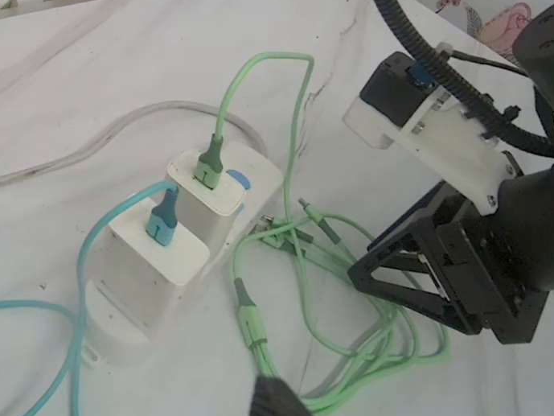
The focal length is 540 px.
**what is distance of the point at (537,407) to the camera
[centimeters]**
43.4

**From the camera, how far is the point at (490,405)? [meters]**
0.420

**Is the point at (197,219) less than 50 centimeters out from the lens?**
Yes.

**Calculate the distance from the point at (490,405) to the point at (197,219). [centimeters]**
21.8

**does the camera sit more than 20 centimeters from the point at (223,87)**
Yes.

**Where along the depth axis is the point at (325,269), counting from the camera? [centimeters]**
43.7

